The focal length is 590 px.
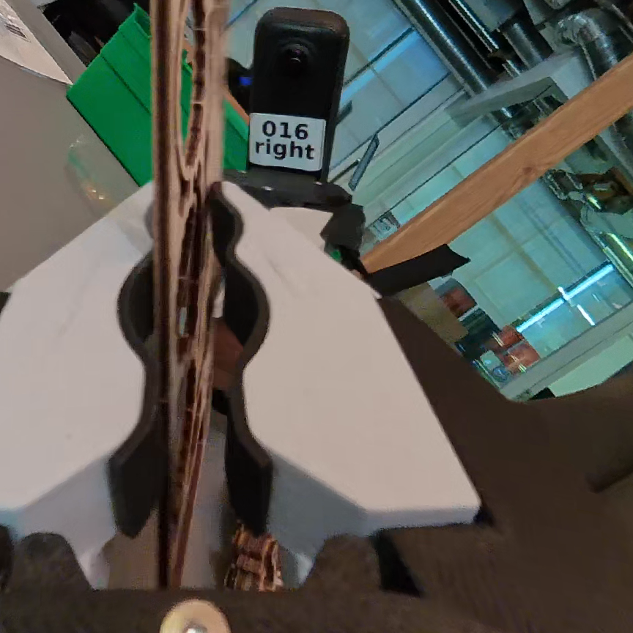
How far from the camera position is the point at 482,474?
76 millimetres

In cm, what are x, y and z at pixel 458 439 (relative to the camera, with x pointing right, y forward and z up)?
(1.6, 7.9, -1.4)

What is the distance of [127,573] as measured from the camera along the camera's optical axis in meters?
0.201

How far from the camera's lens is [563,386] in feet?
14.604

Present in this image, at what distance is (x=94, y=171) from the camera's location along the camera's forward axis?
1.396 feet

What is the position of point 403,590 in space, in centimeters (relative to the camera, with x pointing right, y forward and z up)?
(0.7, 6.6, -2.6)

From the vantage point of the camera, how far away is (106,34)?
2884 mm

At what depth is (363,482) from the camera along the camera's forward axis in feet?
0.238

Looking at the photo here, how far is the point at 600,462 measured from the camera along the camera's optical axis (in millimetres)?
424

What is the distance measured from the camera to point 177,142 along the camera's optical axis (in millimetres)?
90

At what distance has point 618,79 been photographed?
2.795 metres
